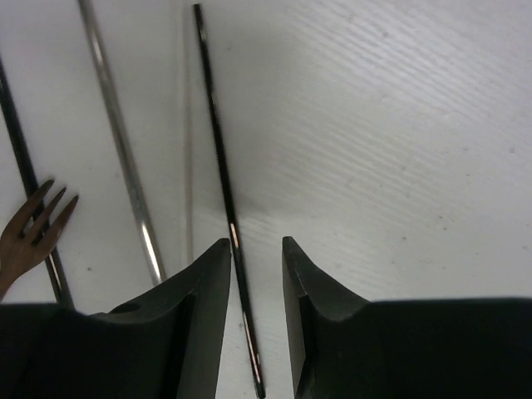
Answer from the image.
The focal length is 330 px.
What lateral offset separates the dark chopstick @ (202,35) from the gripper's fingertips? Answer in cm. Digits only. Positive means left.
2.1

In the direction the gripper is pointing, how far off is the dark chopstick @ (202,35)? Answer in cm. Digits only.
5.8

